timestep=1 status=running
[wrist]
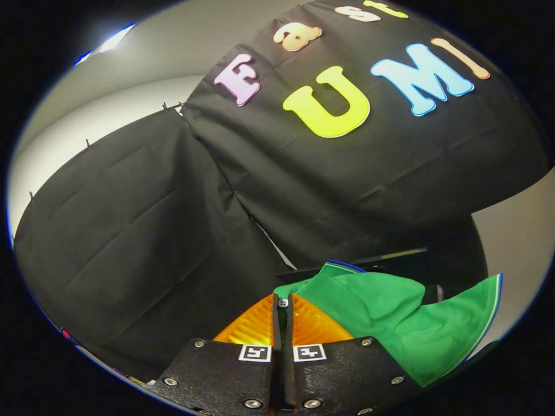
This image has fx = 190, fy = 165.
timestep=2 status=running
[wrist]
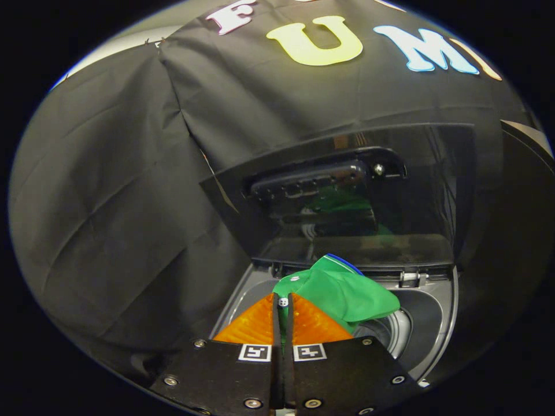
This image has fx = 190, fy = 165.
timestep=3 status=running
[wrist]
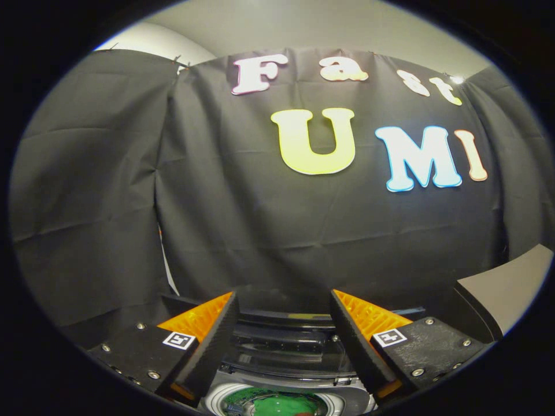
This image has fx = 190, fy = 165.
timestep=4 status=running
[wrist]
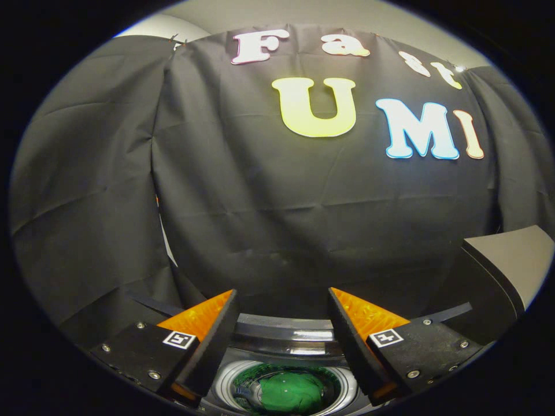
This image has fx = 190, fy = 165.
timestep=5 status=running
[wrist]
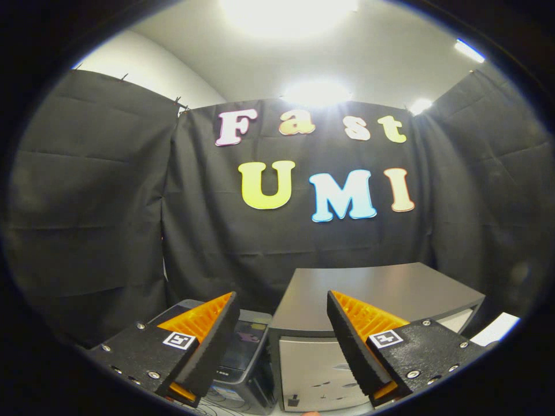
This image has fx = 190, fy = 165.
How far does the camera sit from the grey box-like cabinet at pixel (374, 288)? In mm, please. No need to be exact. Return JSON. {"answer_mm": 303}
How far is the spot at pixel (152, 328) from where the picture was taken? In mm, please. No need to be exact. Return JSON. {"answer_mm": 66}
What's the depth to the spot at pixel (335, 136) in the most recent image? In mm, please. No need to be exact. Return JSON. {"answer_mm": 1095}
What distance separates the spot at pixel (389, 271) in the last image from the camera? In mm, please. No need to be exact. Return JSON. {"answer_mm": 388}
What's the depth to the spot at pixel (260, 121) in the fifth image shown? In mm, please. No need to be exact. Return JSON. {"answer_mm": 1163}
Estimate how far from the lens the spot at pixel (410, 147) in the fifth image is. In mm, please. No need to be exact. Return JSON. {"answer_mm": 990}
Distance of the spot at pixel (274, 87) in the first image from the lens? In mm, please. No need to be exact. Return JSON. {"answer_mm": 705}
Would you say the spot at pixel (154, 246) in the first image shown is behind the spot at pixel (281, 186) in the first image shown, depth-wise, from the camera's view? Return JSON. {"answer": false}
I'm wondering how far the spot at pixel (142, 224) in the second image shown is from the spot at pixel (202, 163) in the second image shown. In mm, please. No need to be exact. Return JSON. {"answer_mm": 338}
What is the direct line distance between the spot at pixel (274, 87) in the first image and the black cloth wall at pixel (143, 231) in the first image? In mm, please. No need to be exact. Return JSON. {"answer_mm": 913}
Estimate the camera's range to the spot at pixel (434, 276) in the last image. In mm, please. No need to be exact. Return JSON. {"answer_mm": 284}
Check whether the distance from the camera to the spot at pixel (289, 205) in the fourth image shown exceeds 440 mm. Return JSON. {"answer": true}
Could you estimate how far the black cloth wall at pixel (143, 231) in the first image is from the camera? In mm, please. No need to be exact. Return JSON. {"answer_mm": 634}
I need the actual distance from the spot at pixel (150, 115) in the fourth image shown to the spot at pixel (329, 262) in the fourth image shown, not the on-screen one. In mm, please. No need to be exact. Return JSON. {"answer_mm": 957}
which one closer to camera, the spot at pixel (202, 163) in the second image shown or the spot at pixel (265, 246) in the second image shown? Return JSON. {"answer": "spot at pixel (265, 246) in the second image shown"}
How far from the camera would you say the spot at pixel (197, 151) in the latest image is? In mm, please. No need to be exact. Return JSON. {"answer_mm": 1093}
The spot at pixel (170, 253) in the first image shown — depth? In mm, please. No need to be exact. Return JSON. {"answer_mm": 667}
